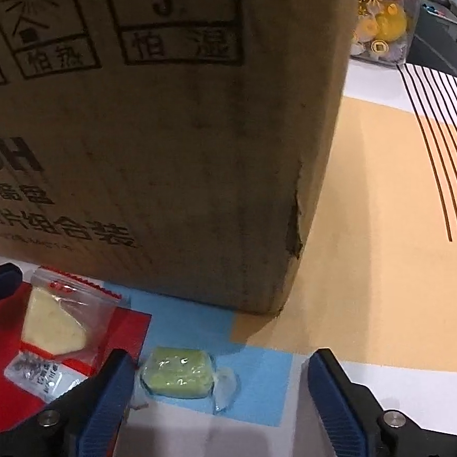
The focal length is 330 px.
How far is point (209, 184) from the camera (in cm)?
6.2
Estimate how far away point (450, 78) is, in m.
0.225
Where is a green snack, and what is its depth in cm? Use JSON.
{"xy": [173, 372], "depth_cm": 11.6}
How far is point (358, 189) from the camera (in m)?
0.164
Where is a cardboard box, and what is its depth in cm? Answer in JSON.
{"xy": [106, 91], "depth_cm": 4.5}
